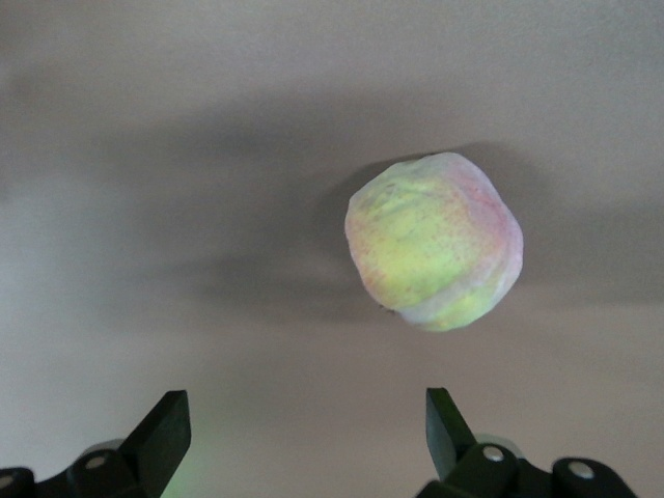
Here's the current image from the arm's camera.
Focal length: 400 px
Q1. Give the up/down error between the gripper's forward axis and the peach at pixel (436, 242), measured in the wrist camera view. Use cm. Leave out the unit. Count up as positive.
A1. +6

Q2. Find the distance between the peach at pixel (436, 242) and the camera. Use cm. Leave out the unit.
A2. 15

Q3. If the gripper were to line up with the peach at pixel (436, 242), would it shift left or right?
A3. right

